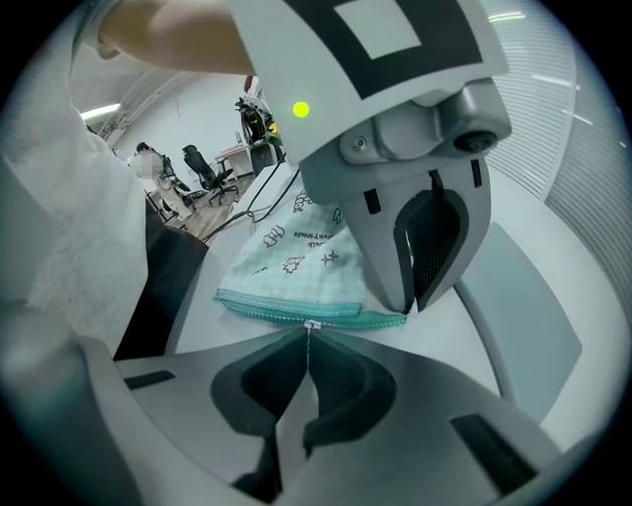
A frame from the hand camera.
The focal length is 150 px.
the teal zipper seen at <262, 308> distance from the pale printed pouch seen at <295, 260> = 5.2 centimeters
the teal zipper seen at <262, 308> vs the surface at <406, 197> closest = The surface at <406, 197>
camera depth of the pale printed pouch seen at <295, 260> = 13.8 centimeters
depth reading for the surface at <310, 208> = 14.9 centimeters
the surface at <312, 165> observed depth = 7.6 centimeters
